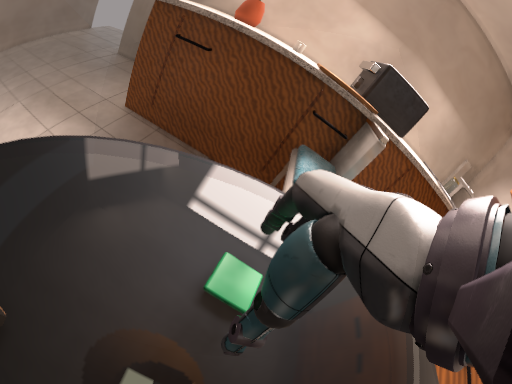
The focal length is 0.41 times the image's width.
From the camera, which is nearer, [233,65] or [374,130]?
[374,130]

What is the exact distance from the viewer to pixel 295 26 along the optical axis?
1476 millimetres

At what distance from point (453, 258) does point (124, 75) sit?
2.51 m

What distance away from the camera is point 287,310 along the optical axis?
10.0cm

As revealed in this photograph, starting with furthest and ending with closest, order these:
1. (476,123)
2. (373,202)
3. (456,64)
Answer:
(476,123), (456,64), (373,202)

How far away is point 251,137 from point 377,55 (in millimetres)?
1460

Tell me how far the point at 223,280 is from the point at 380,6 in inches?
89.76

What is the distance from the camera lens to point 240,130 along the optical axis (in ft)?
4.40

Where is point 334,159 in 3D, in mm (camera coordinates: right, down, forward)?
(497, -206, 1264)

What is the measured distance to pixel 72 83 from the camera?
1.23 meters

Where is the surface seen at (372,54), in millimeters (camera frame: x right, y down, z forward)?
(1069, -1262, 1440)

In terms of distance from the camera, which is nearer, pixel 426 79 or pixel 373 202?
pixel 373 202

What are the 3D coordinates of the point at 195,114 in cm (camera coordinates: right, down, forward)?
(-41.4, -53.0, 133.7)

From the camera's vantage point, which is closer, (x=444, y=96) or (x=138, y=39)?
(x=444, y=96)

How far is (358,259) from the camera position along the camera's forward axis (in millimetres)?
71

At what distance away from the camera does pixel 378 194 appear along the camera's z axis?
0.08m

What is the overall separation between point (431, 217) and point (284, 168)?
1254 mm

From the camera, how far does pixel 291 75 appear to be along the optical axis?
1.05 m

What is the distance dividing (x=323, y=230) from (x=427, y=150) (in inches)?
102.31

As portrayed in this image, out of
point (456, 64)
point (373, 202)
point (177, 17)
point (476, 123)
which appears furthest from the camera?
point (476, 123)

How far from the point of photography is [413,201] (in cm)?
6.9

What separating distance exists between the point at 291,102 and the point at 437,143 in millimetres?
1910

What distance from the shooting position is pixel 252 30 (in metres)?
0.85
